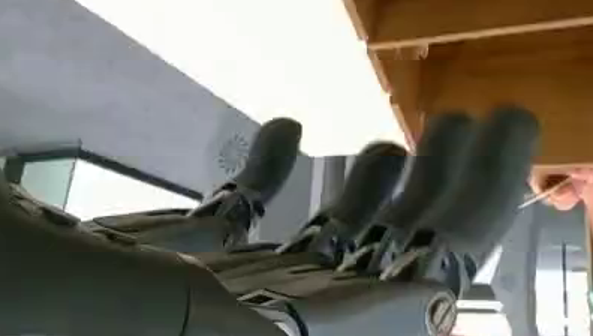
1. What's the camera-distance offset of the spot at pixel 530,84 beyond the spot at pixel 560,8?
5.2 cm.
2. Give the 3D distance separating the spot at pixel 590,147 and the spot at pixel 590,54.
4.0 cm.
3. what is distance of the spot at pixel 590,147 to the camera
22.3 cm.
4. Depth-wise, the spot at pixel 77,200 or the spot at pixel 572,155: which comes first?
The spot at pixel 572,155.
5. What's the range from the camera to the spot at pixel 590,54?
23.7 cm.
